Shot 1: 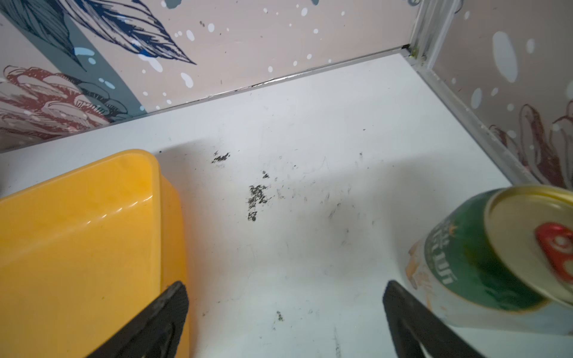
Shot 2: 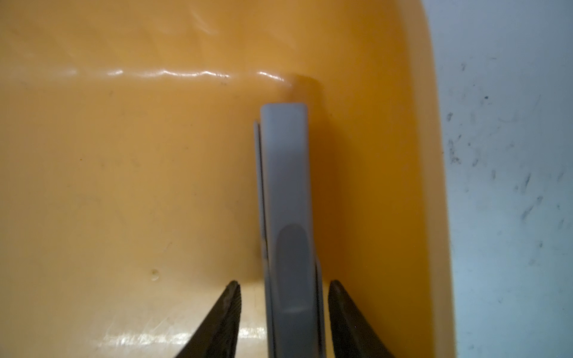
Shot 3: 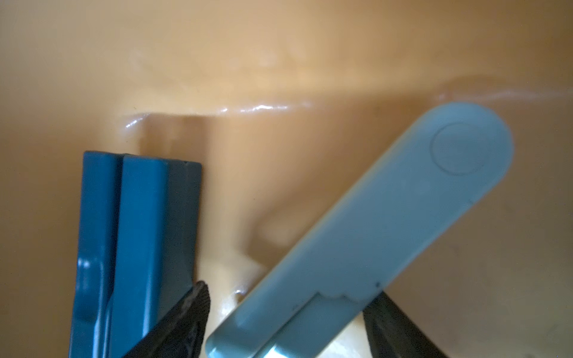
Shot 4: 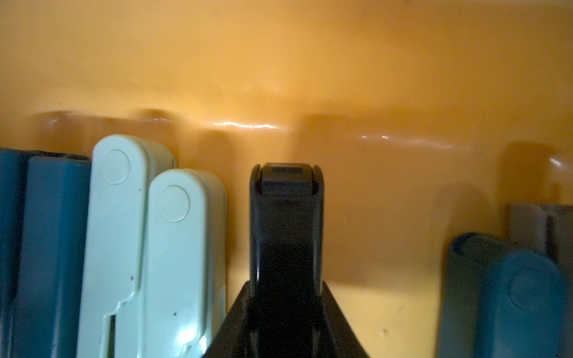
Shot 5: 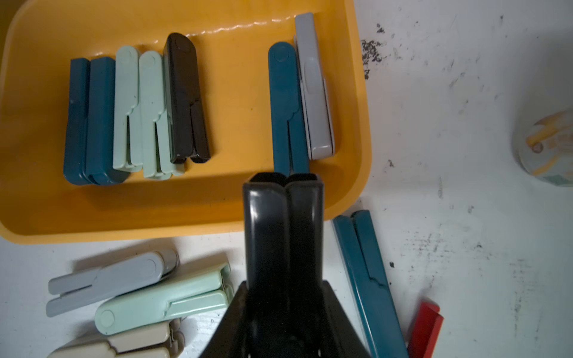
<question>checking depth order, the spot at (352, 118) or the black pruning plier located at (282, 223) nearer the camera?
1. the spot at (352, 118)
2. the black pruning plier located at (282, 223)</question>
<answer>2</answer>
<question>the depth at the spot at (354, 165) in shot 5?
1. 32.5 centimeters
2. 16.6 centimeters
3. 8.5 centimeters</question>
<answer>2</answer>
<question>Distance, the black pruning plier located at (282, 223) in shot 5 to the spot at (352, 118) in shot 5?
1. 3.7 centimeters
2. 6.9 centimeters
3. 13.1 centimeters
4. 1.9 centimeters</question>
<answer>3</answer>
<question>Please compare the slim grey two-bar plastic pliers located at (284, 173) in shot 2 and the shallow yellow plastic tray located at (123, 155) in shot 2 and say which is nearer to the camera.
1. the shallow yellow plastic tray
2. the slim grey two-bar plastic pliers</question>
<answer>2</answer>
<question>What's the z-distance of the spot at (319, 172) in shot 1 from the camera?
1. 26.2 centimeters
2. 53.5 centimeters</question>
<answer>1</answer>
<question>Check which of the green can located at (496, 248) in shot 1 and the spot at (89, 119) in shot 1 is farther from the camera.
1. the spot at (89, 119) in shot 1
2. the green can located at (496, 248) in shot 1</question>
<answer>1</answer>
